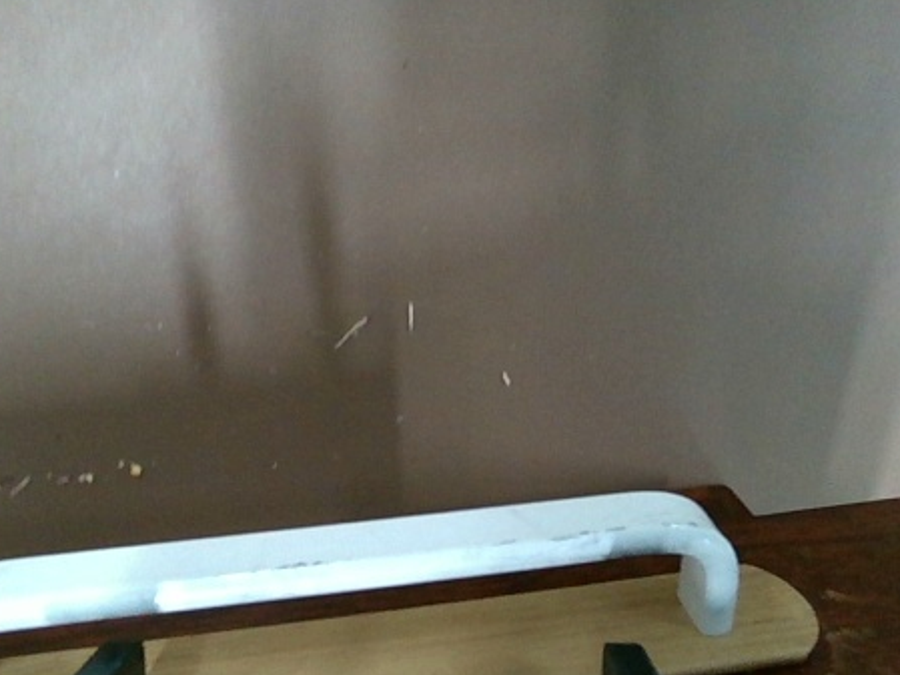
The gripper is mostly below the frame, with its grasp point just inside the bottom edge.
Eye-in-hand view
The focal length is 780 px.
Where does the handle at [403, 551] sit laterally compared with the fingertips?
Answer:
right by 6 millimetres
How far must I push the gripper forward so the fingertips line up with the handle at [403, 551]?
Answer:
7 millimetres
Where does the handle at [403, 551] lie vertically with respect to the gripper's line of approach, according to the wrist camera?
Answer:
up by 22 millimetres
